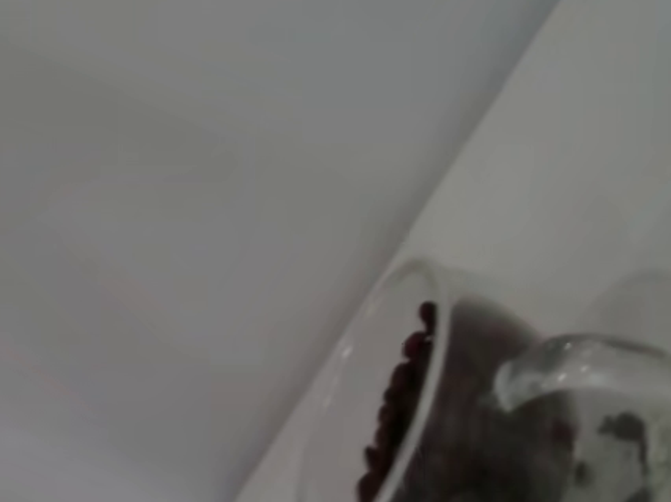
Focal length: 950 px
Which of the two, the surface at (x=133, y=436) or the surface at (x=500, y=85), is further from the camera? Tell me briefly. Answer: The surface at (x=133, y=436).
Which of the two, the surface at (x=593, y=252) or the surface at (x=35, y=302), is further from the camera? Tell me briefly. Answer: The surface at (x=35, y=302).
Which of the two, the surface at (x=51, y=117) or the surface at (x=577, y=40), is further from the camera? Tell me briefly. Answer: The surface at (x=51, y=117).
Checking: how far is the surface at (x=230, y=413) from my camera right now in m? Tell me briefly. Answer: Approximately 0.656 m.
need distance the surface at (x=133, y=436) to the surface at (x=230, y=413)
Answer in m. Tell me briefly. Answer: Close to 0.073 m.
